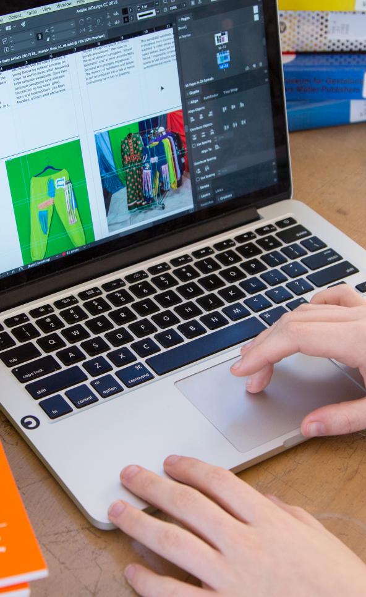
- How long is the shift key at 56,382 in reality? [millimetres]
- 39 mm.
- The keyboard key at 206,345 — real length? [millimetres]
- 83 mm.
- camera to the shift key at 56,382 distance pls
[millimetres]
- 776 mm.
